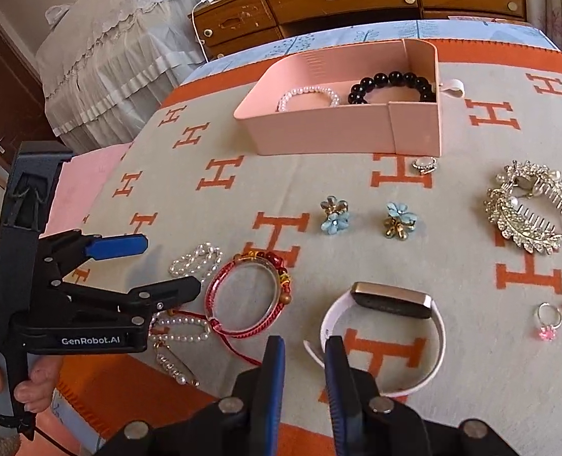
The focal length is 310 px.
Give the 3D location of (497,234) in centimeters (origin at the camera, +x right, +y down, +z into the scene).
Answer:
(13.5, 0.0, 16.1)

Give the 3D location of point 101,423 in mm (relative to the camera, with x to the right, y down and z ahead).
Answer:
(-155, 156, 189)

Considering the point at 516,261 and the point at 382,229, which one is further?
the point at 382,229

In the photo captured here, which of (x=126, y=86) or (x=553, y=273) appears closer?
(x=553, y=273)

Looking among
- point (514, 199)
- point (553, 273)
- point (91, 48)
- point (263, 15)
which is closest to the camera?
point (553, 273)

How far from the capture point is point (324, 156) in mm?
261

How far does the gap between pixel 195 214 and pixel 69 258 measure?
124 mm

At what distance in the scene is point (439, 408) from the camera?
0.12 metres

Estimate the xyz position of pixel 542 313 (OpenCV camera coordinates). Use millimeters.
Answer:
(145, 43, 122)

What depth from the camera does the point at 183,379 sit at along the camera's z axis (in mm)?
186

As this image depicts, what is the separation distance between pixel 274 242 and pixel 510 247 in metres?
0.16

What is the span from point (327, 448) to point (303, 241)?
13.6cm

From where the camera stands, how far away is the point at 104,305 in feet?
0.51

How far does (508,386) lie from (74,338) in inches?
8.81

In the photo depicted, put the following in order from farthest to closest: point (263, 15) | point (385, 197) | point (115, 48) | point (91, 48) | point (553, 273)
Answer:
point (91, 48), point (115, 48), point (263, 15), point (385, 197), point (553, 273)

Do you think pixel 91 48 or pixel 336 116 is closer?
pixel 336 116

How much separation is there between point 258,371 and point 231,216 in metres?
0.18

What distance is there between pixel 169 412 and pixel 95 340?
86 mm

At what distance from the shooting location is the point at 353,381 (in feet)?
0.28

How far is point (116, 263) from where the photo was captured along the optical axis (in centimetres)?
29.8

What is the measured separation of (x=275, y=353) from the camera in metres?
0.10

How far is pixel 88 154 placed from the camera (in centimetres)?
102.0

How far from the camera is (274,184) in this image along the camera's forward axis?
263 mm
